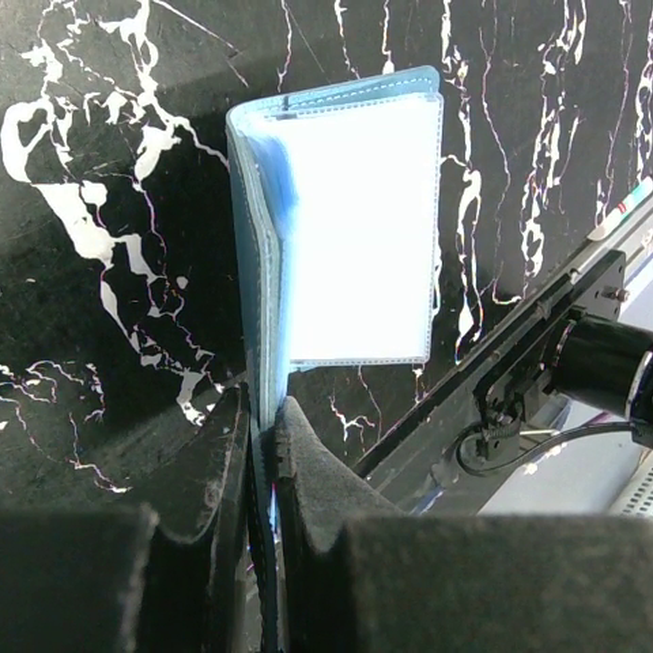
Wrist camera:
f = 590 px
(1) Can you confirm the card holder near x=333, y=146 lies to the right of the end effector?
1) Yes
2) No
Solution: 1
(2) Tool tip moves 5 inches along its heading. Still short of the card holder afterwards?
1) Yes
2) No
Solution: 2
